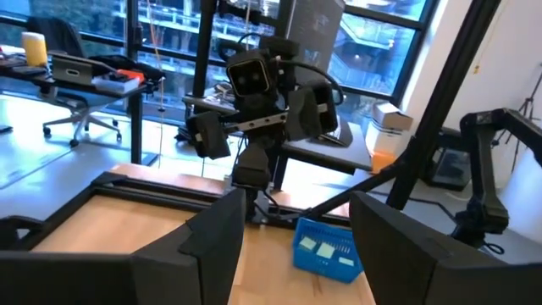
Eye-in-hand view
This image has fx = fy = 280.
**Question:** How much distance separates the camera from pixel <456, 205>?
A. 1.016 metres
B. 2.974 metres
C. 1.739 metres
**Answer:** B

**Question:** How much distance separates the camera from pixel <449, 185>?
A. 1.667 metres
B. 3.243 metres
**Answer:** B

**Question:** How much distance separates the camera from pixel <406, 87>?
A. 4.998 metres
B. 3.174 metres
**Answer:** B

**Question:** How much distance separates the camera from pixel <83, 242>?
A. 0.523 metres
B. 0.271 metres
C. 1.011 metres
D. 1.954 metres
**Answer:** A

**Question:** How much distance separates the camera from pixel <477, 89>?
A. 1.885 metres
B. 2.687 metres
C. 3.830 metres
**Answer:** B

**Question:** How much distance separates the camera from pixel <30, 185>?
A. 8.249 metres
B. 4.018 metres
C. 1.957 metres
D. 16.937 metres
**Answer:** C

